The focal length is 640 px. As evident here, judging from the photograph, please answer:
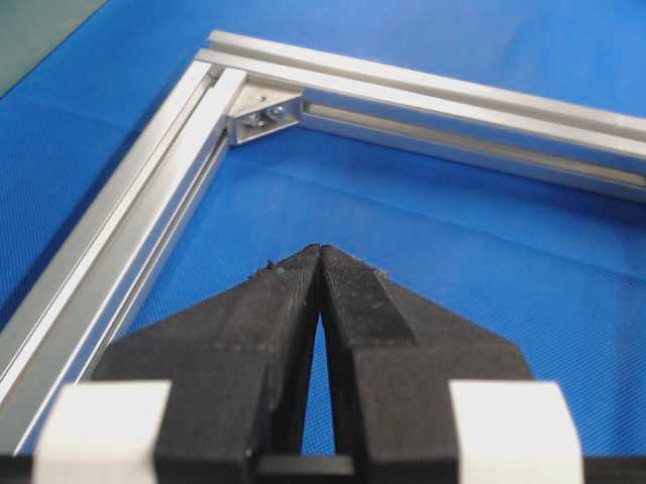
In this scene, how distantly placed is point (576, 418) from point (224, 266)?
15.1 centimetres

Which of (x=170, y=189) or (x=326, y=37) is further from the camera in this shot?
(x=326, y=37)

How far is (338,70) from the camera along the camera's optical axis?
1.085 ft

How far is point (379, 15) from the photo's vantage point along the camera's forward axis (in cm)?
41.0

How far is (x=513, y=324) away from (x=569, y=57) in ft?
0.678

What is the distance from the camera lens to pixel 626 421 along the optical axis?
236 millimetres

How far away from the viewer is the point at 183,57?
0.375 metres

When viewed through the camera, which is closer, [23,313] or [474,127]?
[23,313]

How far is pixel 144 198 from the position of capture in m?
0.277

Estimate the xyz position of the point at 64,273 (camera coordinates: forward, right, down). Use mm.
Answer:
(247, -95, 14)

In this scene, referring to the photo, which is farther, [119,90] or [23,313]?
[119,90]

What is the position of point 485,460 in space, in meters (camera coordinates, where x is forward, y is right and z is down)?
(0.060, 0.016, 0.021)

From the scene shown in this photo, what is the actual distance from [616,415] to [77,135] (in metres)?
0.277

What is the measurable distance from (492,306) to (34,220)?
0.205 m

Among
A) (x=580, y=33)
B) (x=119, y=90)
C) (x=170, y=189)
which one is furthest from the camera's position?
(x=580, y=33)

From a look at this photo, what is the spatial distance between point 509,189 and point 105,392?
27.4 centimetres

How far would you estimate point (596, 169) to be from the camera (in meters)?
0.305

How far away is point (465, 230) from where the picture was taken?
0.293 metres

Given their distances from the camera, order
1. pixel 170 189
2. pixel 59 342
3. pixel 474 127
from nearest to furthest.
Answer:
1. pixel 59 342
2. pixel 170 189
3. pixel 474 127

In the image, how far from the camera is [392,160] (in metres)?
0.322

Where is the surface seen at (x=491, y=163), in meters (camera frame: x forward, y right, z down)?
(0.315, 0.088, -0.036)

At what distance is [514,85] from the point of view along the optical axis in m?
0.368

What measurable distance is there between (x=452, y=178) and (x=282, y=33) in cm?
15.1
